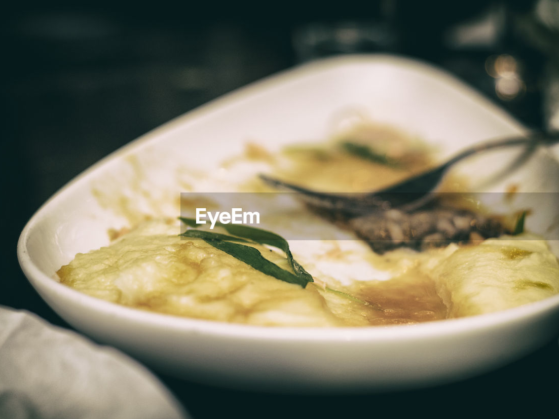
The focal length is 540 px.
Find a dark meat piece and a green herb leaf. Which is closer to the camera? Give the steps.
Dark meat piece: pixel (424, 228), depth ≈ 18.8 cm
Green herb leaf: pixel (260, 238), depth ≈ 16.0 cm
Comparison: 16.0 < 18.8
Answer: green herb leaf
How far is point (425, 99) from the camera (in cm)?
27.5
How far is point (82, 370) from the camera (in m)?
0.119
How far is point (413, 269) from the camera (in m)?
0.171
